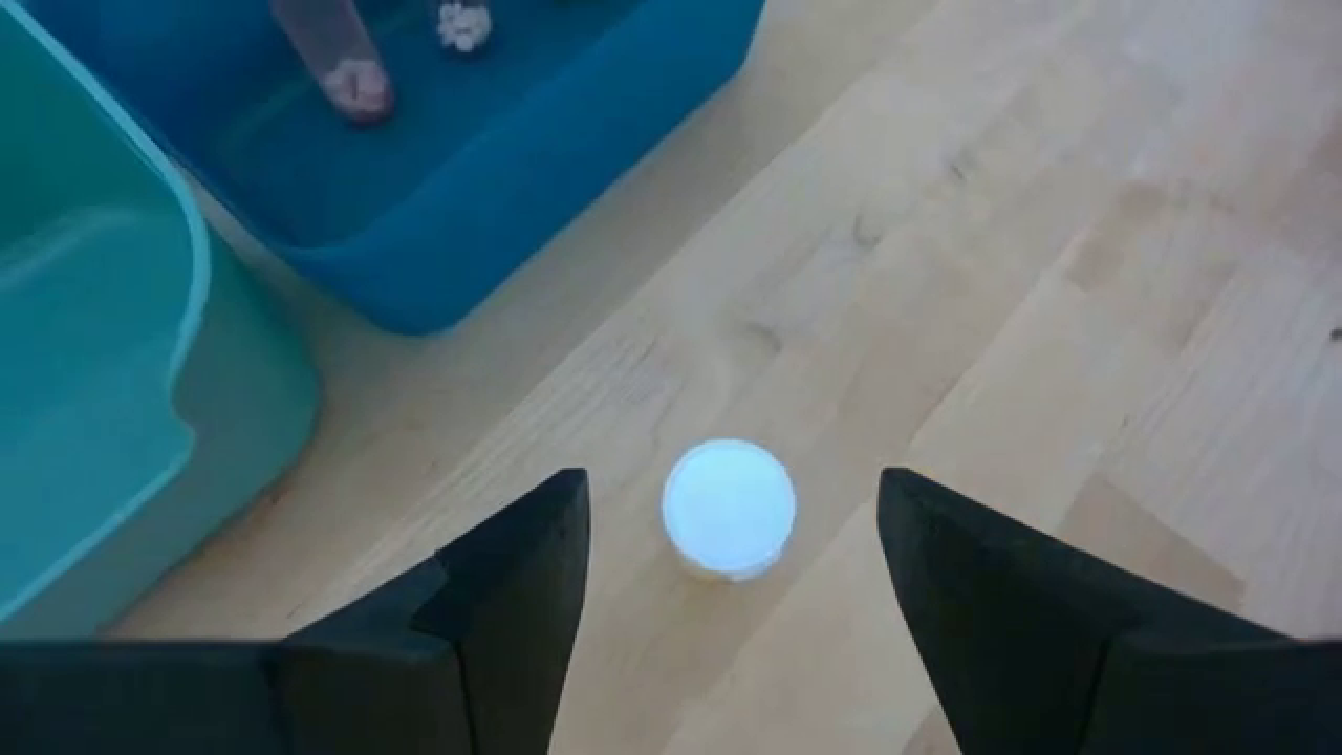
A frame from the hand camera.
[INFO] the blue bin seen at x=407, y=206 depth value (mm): 151
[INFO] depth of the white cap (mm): 133
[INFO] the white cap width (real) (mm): 26
